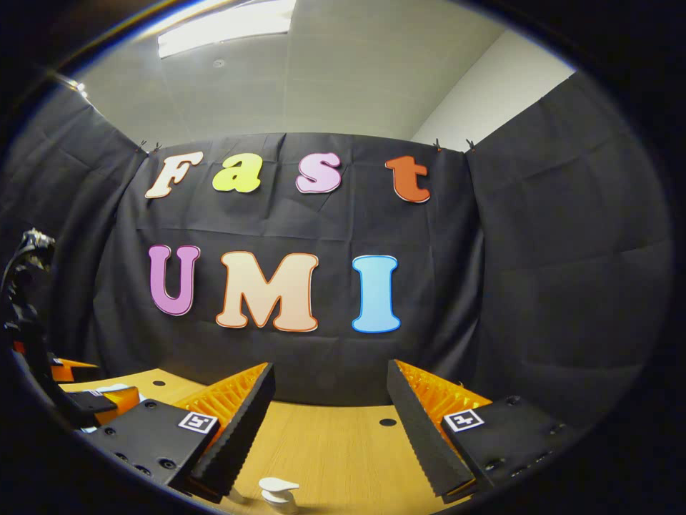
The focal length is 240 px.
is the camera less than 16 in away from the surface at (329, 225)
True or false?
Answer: False.
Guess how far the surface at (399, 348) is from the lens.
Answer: 773 mm.
